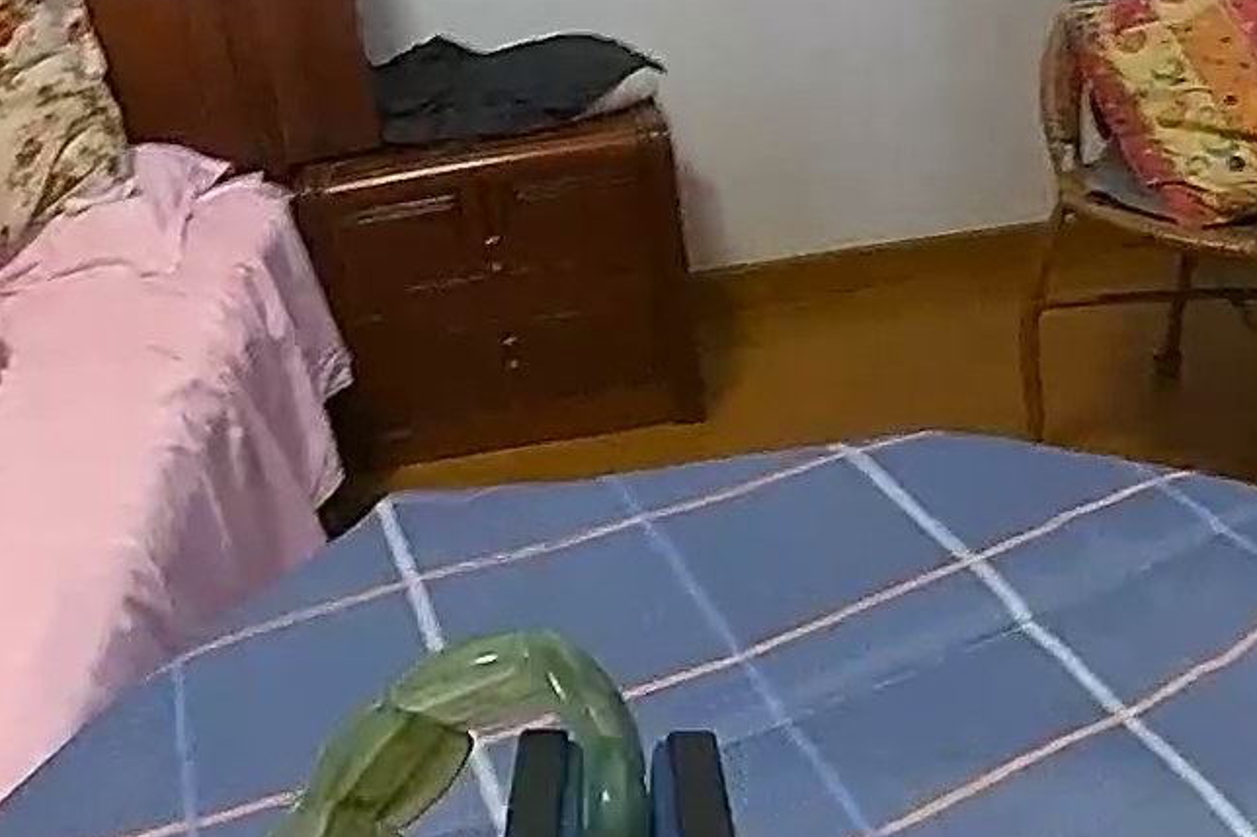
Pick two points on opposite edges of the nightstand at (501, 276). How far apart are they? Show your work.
Actual size ≈ 44.3 cm
Endpoints: (478, 143), (530, 441)
Size in pixels = √((530 − 478)² + (441 − 143)²) = 303 px
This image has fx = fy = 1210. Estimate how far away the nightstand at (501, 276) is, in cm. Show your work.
Depth = focal length × actual size / size in pixels = 1210 × 44.3 / 303 = 176.9 cm
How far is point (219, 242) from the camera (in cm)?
144.5
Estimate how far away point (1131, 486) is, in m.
0.435
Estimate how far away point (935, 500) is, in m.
0.449
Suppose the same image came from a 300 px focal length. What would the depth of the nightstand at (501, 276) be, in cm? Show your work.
Depth = focal length × actual size / size in pixels = 300 × 44.3 / 303 = 43.9 cm
